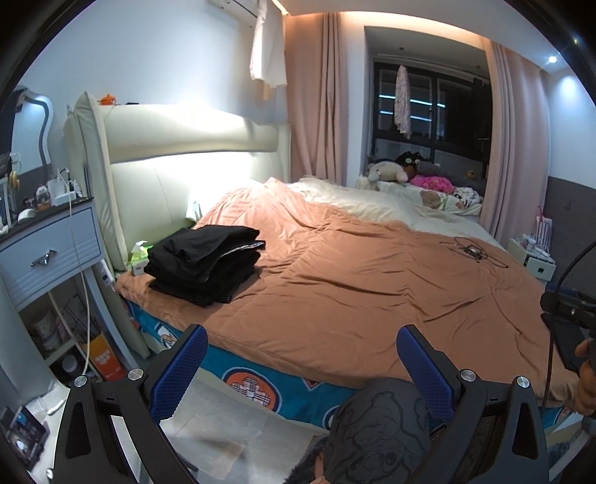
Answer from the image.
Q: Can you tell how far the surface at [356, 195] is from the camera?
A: 1.49 m.
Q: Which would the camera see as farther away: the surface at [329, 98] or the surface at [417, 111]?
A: The surface at [417, 111].
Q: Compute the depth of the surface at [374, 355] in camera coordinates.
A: 0.40 m.
